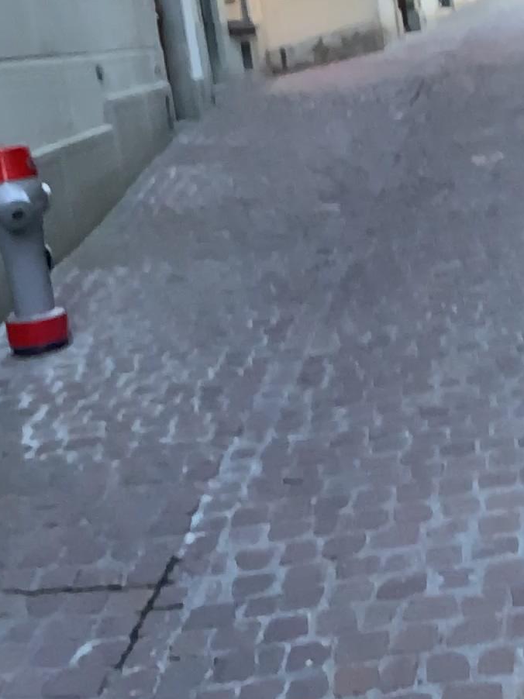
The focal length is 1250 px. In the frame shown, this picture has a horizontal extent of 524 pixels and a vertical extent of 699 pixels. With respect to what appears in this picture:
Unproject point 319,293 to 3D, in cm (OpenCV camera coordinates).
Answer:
(22, -21, 471)

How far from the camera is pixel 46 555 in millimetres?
3152

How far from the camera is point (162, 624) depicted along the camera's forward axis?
8.88 ft

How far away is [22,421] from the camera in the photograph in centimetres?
407

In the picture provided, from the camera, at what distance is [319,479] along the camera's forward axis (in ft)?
10.6

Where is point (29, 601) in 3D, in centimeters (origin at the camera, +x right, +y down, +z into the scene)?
(-52, 56, 293)

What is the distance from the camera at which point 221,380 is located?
4096 mm

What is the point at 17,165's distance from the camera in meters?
4.66

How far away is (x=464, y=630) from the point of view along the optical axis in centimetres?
239

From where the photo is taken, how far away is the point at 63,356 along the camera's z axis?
15.0 ft

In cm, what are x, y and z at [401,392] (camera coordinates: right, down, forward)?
(41, 13, 367)

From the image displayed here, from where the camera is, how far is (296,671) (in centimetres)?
242
